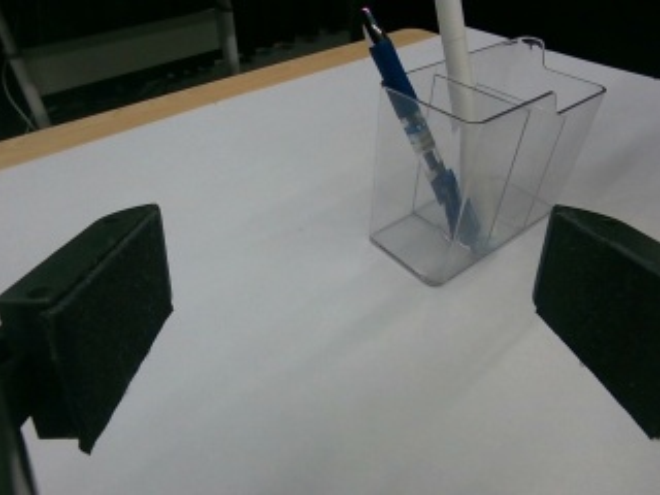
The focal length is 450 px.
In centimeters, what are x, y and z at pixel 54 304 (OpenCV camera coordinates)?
(-3.9, 0.8, 6.2)

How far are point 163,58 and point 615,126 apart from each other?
175.6 cm

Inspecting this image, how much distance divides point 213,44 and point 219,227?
1810 mm

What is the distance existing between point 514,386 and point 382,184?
0.409ft

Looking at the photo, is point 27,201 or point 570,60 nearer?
point 27,201

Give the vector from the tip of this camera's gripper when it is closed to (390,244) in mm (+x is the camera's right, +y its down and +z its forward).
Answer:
(29, -4, 165)

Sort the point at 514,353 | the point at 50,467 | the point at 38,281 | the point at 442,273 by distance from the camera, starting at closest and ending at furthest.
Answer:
the point at 38,281 < the point at 50,467 < the point at 514,353 < the point at 442,273

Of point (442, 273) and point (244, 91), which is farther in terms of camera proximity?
point (244, 91)

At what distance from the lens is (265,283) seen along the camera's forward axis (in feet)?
0.868

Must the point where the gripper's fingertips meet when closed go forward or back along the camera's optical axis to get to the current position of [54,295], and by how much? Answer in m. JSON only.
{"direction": "back", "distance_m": 0.049}

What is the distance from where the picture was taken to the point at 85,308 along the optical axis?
0.068 m

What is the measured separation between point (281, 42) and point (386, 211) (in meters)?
2.673

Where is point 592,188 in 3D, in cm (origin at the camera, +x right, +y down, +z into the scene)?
(19.6, -4.4, 33.6)

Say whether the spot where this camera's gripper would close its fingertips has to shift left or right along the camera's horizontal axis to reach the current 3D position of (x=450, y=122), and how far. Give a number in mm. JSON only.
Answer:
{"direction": "right", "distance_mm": 46}

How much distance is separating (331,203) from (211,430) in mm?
178

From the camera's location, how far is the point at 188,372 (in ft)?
0.720

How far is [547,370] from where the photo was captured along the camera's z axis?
220mm

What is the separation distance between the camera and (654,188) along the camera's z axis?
33.6cm

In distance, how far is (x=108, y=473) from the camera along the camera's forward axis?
18.3 centimetres

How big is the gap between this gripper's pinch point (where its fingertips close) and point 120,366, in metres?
0.059

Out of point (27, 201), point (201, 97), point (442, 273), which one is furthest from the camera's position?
point (201, 97)

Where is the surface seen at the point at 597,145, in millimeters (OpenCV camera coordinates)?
(228, -87, 384)

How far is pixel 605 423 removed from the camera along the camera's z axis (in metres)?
0.199

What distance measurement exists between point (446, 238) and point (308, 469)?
0.432 feet

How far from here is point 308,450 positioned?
0.626 ft

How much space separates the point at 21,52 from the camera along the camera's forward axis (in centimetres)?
144.6
